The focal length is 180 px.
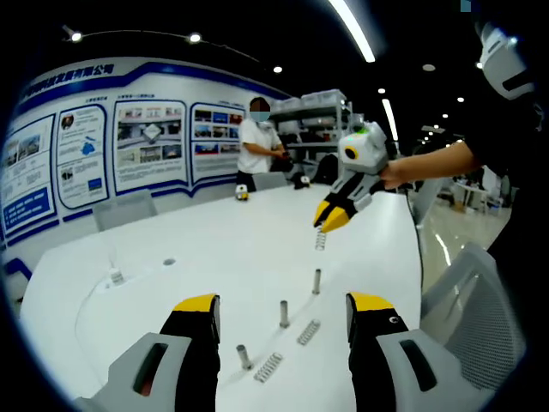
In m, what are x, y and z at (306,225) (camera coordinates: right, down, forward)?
(0.109, 0.062, 0.725)

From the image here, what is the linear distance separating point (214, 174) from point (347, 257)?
234.8 cm

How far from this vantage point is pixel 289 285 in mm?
373

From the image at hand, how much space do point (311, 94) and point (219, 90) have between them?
1.373 meters

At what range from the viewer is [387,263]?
419 mm

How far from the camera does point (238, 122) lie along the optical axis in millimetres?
2568

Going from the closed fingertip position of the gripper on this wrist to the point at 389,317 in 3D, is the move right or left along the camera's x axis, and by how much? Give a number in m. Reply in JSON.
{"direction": "right", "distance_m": 0.051}

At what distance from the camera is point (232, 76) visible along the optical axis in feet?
7.335

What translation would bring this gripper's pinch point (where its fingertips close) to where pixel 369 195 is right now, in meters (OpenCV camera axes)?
(0.138, -0.082, 0.146)

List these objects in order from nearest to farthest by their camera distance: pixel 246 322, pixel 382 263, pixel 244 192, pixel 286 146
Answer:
1. pixel 246 322
2. pixel 382 263
3. pixel 244 192
4. pixel 286 146

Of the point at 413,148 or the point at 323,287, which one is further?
the point at 413,148

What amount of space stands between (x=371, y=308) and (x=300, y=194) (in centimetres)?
130.2

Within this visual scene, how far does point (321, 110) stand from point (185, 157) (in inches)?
79.68

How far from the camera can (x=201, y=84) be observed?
1880 millimetres

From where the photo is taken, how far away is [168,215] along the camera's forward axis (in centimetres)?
87.4

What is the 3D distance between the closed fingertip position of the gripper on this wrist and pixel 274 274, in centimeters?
31.5

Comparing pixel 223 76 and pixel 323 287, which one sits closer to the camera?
pixel 323 287

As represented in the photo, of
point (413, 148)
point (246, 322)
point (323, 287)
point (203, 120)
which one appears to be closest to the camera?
point (246, 322)

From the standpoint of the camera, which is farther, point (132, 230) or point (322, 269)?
point (132, 230)

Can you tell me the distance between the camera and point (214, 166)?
241.1cm

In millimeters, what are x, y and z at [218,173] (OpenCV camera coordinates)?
(-886, -521, 2486)

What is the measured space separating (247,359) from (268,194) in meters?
1.251

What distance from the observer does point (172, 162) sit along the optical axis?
6.218 ft

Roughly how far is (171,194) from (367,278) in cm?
224.5

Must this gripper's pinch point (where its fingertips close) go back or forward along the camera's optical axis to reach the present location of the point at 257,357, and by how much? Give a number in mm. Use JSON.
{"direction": "forward", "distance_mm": 84}

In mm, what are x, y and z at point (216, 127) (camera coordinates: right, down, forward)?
(-894, -1168, 2281)

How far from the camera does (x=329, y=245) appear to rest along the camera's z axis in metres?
0.552
